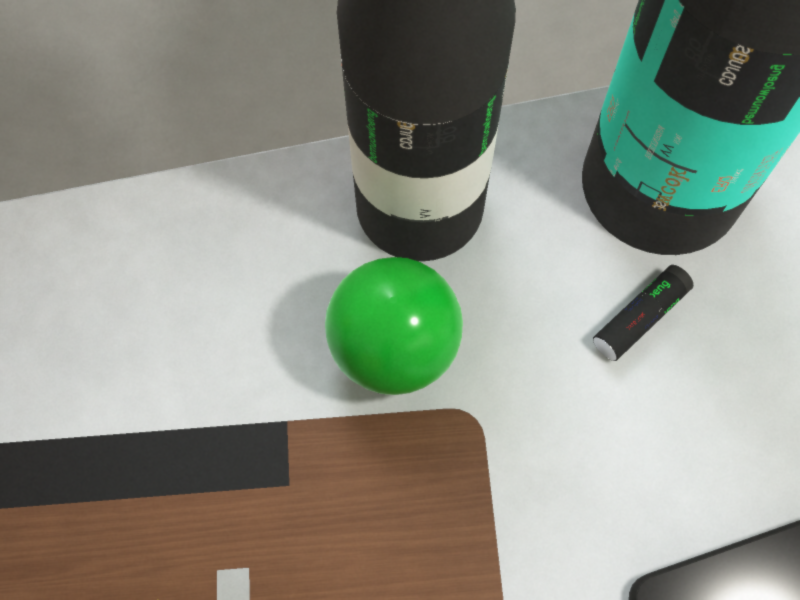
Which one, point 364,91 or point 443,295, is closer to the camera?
point 364,91

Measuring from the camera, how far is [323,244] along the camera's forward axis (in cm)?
44.1

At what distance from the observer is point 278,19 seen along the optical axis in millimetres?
691

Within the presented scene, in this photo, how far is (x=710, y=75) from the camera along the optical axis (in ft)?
1.047

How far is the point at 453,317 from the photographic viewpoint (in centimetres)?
38.1

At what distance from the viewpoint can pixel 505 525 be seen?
1.291 feet

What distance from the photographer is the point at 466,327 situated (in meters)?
0.426

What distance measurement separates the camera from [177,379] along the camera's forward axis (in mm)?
418

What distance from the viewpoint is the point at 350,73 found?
32.8 cm

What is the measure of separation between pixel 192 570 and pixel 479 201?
19.3 centimetres

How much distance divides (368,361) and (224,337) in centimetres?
8.4

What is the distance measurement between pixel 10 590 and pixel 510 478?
0.679 feet

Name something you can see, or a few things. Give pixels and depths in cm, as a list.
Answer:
- battery [643,312]: 41.3 cm

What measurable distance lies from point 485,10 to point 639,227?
0.158 meters

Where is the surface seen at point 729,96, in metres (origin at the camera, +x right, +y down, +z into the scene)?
(0.111, -0.069, 0.324)

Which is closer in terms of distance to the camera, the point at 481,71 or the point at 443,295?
the point at 481,71

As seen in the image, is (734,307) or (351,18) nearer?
(351,18)

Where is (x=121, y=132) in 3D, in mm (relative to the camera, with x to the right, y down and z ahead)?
(-225, -135, 775)
